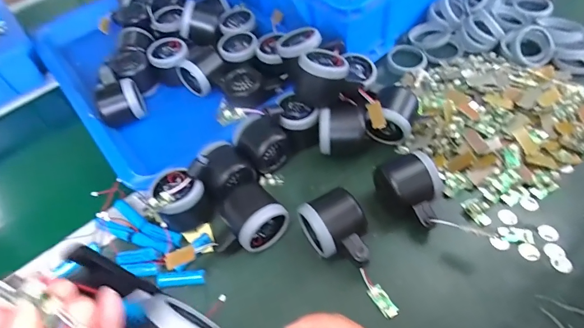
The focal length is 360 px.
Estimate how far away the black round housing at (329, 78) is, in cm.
44.5
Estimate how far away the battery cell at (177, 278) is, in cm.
38.0
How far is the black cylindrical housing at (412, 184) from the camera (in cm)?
38.8
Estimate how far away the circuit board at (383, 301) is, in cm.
35.3
